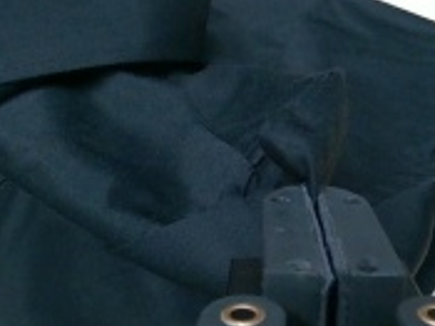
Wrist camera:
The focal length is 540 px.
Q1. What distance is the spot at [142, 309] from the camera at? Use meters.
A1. about 0.247 m

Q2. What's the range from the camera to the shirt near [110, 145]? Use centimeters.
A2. about 23.4 cm

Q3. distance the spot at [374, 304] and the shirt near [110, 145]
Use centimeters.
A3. about 17.4 cm

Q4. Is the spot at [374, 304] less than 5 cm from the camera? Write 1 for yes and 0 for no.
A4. 0

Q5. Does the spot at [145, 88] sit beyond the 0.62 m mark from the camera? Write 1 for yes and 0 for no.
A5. 0

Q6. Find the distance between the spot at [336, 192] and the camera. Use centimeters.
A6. about 12.0 cm

